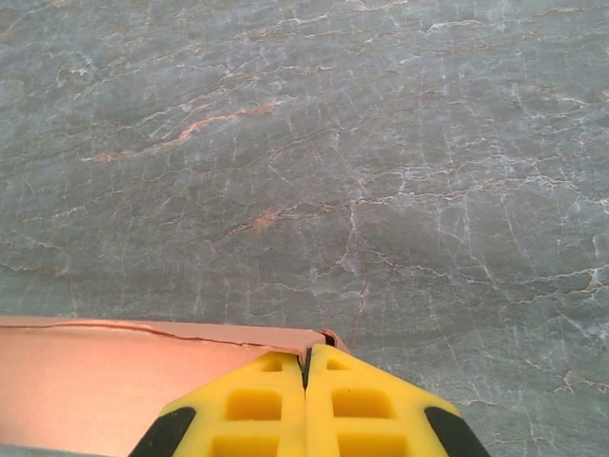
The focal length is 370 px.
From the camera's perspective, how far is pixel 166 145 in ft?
1.003

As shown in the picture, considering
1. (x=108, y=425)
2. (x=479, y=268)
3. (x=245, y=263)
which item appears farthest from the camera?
(x=245, y=263)

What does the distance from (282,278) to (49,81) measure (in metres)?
0.338

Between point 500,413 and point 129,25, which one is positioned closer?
point 500,413

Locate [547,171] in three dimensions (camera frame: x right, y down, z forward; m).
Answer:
(0.148, -0.033, 0.228)

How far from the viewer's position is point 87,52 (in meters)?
0.385

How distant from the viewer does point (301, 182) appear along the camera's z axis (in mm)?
263

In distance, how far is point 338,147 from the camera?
26.9 centimetres

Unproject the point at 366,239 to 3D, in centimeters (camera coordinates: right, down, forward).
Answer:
(3.7, 0.9, 23.5)

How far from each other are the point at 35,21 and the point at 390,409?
1.853 feet

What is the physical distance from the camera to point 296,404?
6.4 centimetres

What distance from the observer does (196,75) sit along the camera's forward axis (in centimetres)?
33.3

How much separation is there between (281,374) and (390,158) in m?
0.206

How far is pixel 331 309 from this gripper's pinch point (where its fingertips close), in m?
0.130

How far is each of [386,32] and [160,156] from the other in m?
0.212

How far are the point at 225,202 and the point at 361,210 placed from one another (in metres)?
0.099

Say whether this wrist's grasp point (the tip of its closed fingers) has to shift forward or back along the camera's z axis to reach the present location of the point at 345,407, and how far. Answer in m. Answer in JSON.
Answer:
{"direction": "back", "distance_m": 0.023}

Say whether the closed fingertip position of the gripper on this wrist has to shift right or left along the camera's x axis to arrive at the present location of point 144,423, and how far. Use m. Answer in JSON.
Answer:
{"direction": "left", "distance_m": 0.051}

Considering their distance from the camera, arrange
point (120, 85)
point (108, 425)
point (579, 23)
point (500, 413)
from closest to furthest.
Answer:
point (108, 425) → point (500, 413) → point (579, 23) → point (120, 85)

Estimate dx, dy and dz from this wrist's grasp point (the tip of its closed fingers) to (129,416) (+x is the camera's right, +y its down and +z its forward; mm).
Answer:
(-56, 24, 22)

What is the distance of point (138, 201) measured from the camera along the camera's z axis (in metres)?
0.288

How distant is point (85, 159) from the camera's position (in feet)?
1.048

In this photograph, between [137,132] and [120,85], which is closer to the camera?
[137,132]

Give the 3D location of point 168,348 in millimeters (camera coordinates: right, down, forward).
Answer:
(-44, 39, 116)

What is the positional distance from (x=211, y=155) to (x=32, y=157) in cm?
18.1

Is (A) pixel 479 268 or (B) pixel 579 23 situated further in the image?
(B) pixel 579 23

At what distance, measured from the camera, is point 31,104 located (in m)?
0.369
